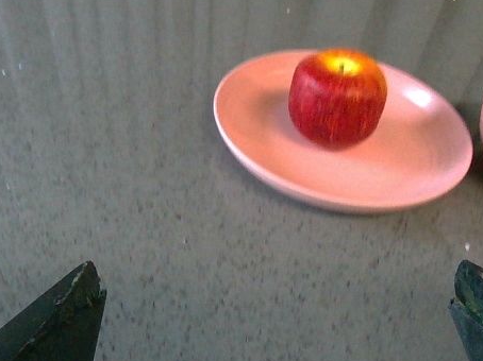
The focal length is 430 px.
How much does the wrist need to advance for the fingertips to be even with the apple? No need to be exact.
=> 19cm.
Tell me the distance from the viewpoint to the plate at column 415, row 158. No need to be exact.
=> 32cm.
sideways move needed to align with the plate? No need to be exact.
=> 13cm right.
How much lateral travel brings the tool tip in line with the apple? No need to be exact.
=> 6cm right.
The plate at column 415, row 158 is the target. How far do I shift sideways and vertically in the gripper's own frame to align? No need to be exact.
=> 13cm right and 8cm down.
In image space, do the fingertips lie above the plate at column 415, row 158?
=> No.
